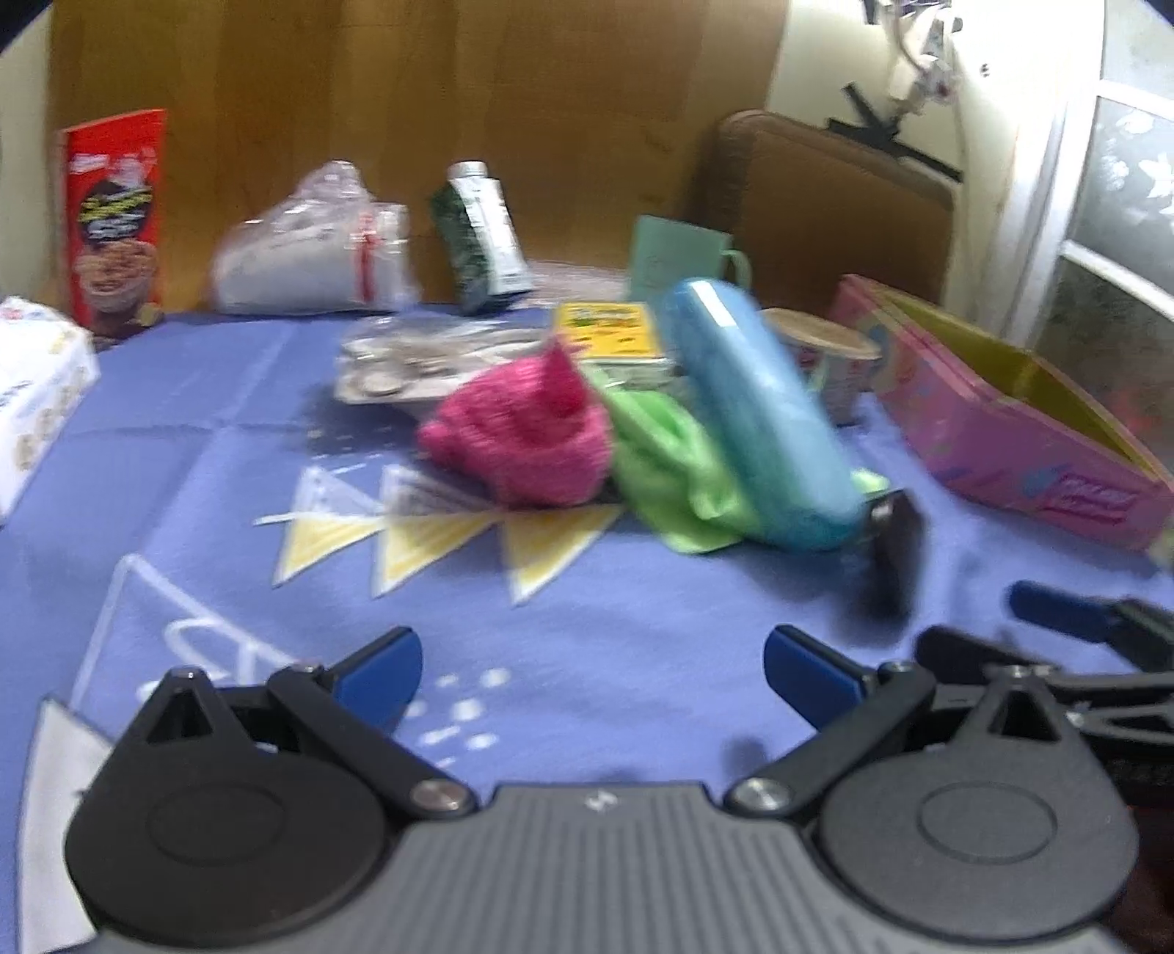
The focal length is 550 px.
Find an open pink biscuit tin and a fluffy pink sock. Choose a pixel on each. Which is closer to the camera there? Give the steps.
Open pink biscuit tin: at (1013, 425), depth ≈ 26.3 cm
Fluffy pink sock: at (524, 434), depth ≈ 19.0 cm
Compare the depths: 19.0 < 26.3
Closer: fluffy pink sock
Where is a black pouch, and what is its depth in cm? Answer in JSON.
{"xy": [891, 547], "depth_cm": 18.3}
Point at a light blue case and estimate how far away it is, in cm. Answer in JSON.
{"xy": [756, 412], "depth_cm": 21.7}
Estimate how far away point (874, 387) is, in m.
0.397
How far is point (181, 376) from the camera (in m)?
0.257
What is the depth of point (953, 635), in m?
0.138
